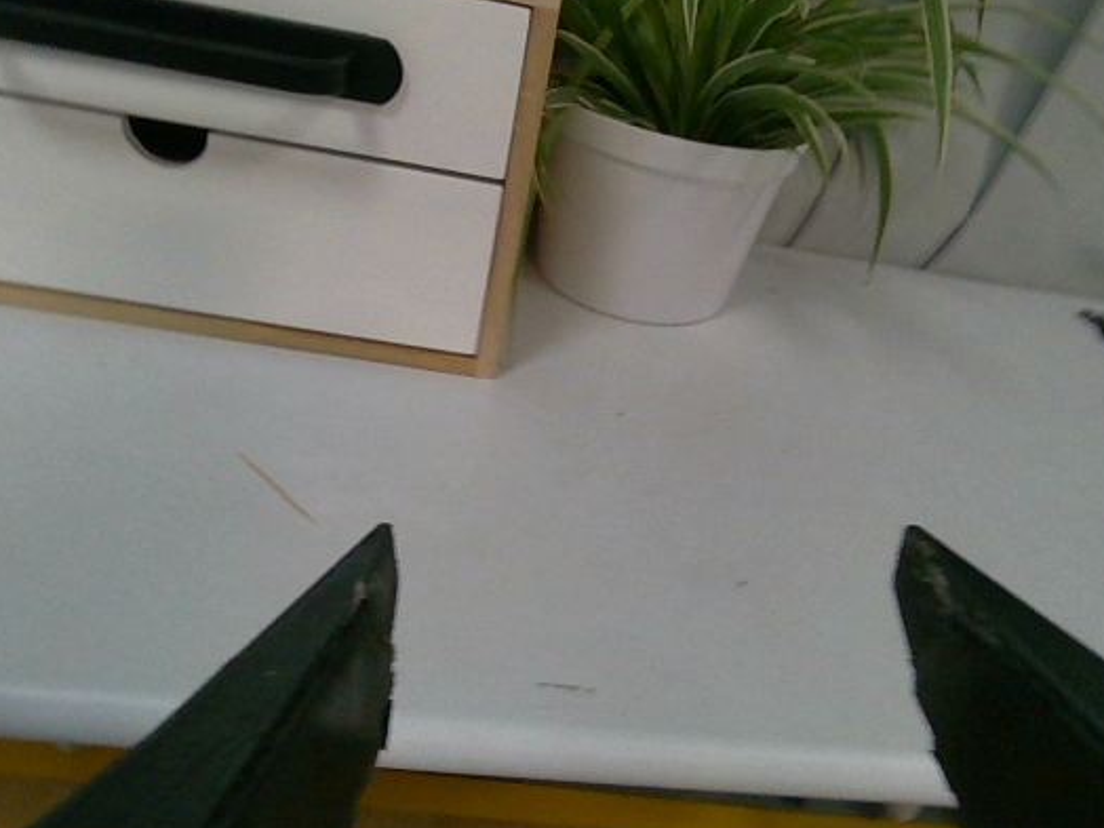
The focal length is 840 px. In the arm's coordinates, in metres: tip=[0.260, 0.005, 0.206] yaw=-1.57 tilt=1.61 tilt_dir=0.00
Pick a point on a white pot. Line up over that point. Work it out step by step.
White pot: at (654, 218)
Spot straight below the gripper: below the image
Error right in the image ~ 0.060 m
Error up in the image ~ 0.397 m
Image right, in the arm's axes = (cos(yaw), sin(yaw)) = (cos(-1.57), sin(-1.57)) = (0.001, -1.000)
Image up, in the arm's axes = (-sin(yaw), cos(yaw)) = (1.000, 0.001)
Move = error right * image right + error up * image up = 0.060 * (0.001, -1.000) + 0.397 * (1.000, 0.001) = (0.397, -0.060) m
New position = tip + move = (0.260, 0.005) + (0.397, -0.060) = (0.657, -0.055) m
Length of the move = sqrt(0.397**2 + (-0.060)**2) = 0.402 m
Lined up already (within 0.02 m)? 0.402 >= 0.02, so no
